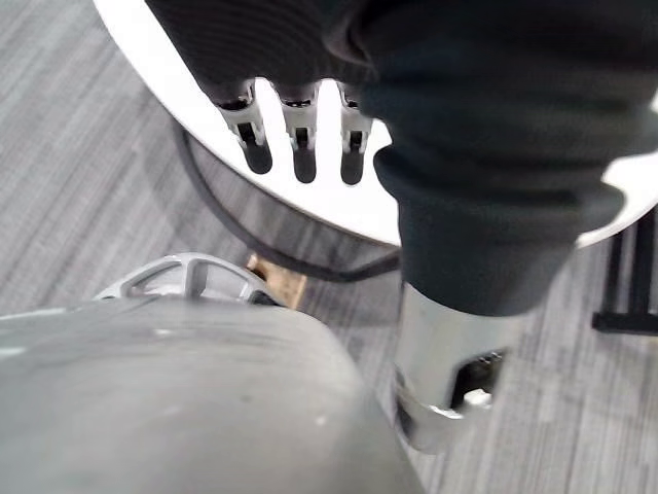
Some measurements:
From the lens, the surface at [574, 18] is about 4.8 cm away.
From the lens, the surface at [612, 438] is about 61.3 cm away.
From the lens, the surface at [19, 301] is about 45.5 cm away.
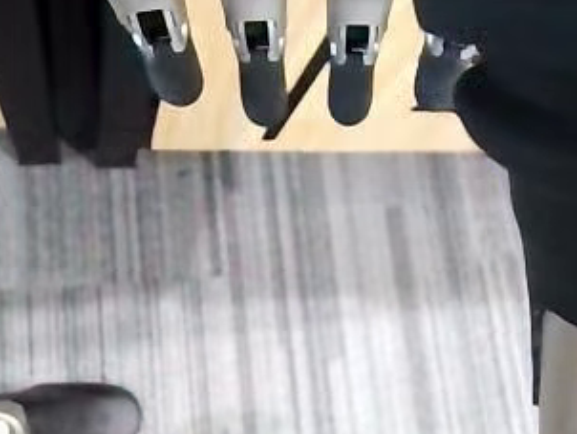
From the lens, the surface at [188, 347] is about 65.9 cm away.
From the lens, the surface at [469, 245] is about 77.0 cm away.
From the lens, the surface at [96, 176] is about 68.6 cm away.
